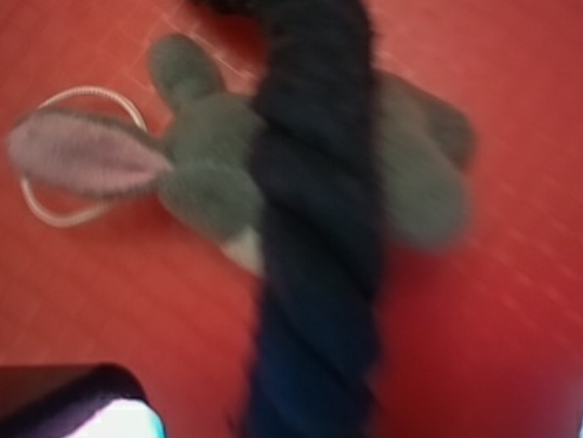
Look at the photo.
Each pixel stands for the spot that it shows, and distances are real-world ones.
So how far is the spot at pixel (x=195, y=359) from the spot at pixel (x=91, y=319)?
2.9 centimeters
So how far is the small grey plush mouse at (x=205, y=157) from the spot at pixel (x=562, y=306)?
9.9 centimeters
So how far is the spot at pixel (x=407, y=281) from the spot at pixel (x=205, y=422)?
6.3 centimeters
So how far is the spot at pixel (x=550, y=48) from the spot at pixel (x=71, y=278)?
14.0 centimeters
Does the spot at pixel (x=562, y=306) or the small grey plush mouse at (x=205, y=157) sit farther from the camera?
the spot at pixel (x=562, y=306)
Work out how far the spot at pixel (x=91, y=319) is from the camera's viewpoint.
14.6 centimeters
